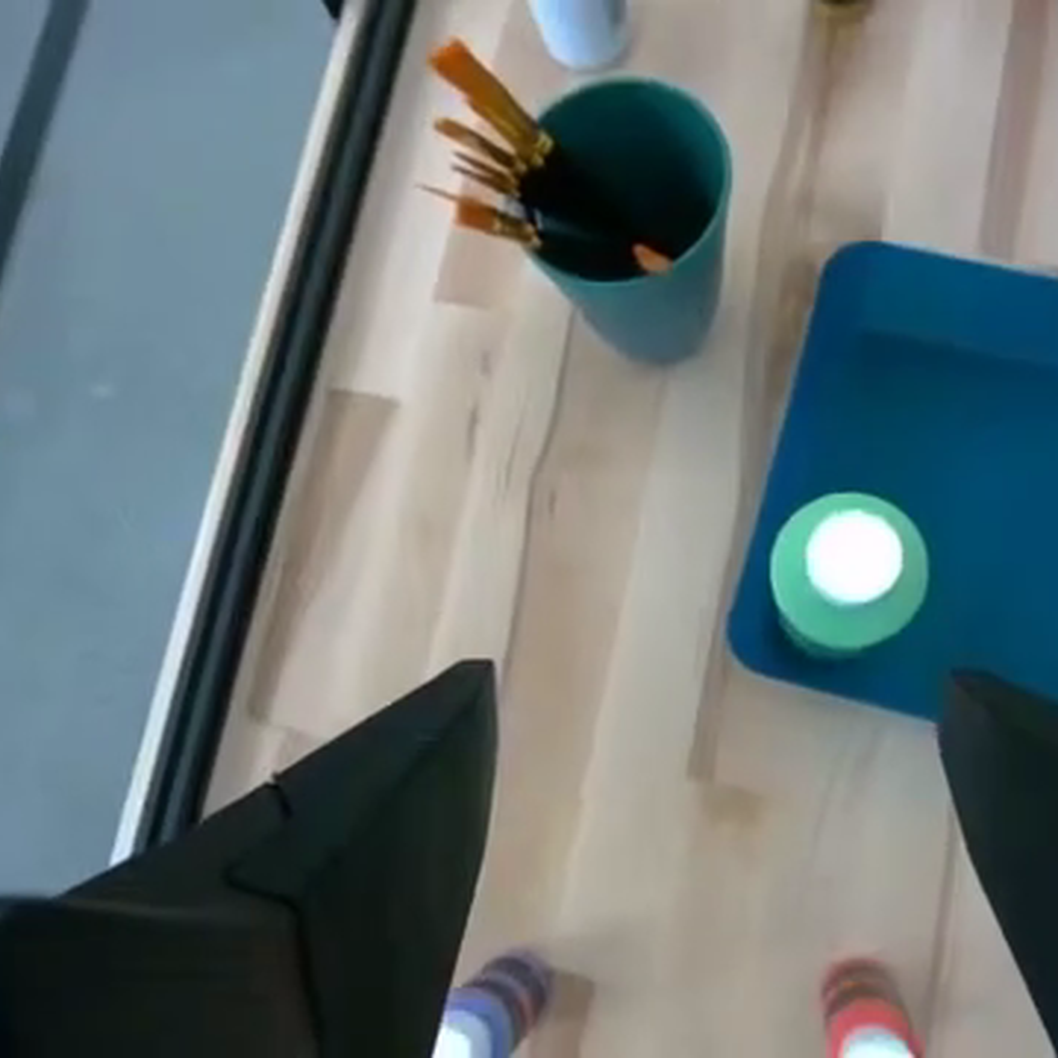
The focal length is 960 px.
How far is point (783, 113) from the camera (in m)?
0.481
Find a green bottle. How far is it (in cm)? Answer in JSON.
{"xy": [850, 548], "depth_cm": 27.5}
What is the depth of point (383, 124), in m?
0.514
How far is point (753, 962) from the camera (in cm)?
41.3
